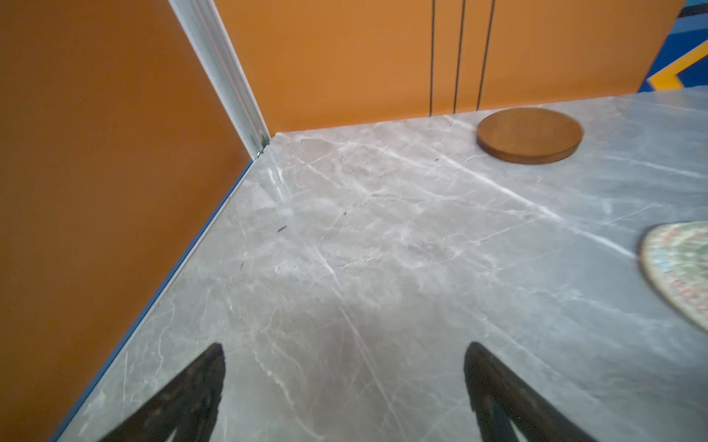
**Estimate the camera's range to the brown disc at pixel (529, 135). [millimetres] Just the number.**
299

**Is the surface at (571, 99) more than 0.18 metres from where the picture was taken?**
Yes.

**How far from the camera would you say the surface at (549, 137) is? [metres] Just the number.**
0.289

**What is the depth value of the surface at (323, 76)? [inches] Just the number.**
16.6

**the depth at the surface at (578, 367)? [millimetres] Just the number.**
156

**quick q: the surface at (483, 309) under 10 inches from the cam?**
Yes.

